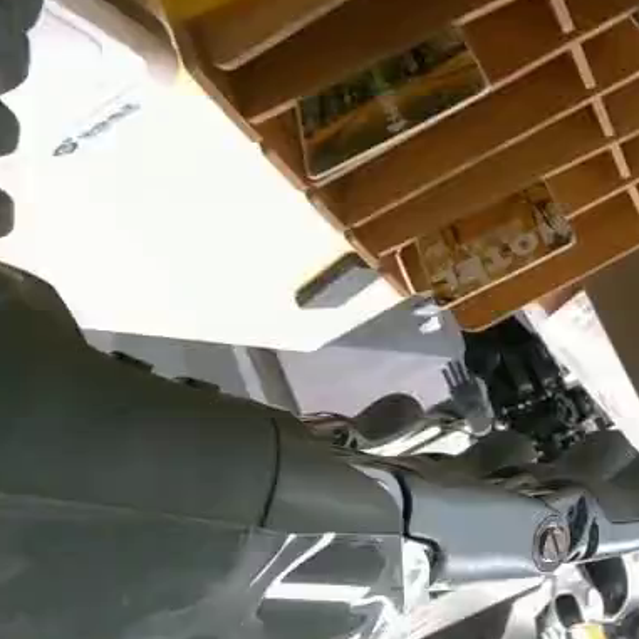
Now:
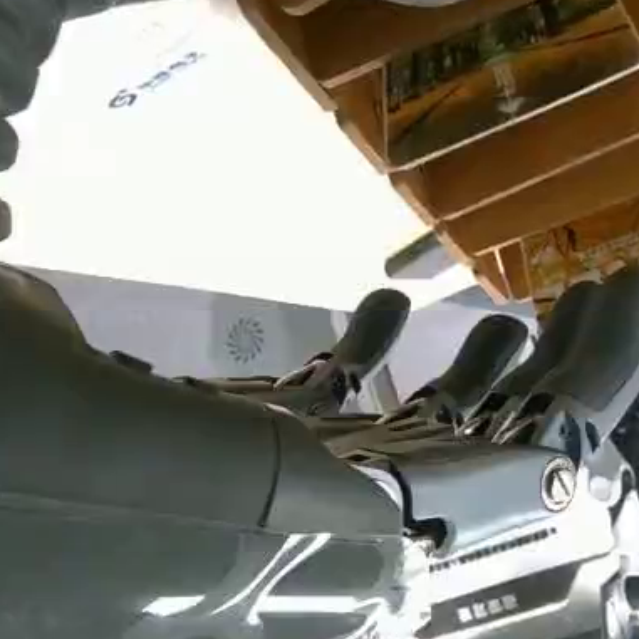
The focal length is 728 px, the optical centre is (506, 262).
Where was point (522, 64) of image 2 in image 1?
[402, 97]
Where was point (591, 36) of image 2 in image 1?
[450, 74]
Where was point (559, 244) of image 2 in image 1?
[446, 239]
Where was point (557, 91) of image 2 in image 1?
[430, 113]
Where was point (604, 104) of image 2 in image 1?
[471, 126]
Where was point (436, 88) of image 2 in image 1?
[340, 118]
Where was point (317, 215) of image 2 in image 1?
[231, 250]
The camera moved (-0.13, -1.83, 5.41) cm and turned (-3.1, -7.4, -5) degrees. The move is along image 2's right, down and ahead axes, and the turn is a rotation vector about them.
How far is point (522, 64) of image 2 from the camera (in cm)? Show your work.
In image 1: (402, 97)
Lens distortion: small
With the camera's turn undone = (402, 97) rotated by (3.1, 7.4, 5) degrees = (512, 52)
Parallax in y = 52 - 64 = -12 px
Pixels from centre = 52 - 262 = -210 px
Depth = (focal length × move down - pixels from centre × move ahead) / parallax = (728 × (-1.83) - (-210) × 5.41) / (-12) = (-1332.24 - (-1136.1)) / (-12) = -196.14 / (-12) = 16.3 cm
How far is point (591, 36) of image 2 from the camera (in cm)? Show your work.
In image 1: (450, 74)
Lens distortion: small
With the camera's turn undone = (450, 74) rotated by (3.1, 7.4, 5) degrees = (563, 31)
Parallax in x = 563 - 591 = -28 px
Pixels from centre = 563 - 506 = 57 px
Depth = (focal length × move right - pixels from centre × move ahead) / parallax = (728 × (-0.13) - 57 × 5.41) / (-28) = (-94.64 - 308.37) / (-28) = -403.01 / (-28) = 14.4 cm
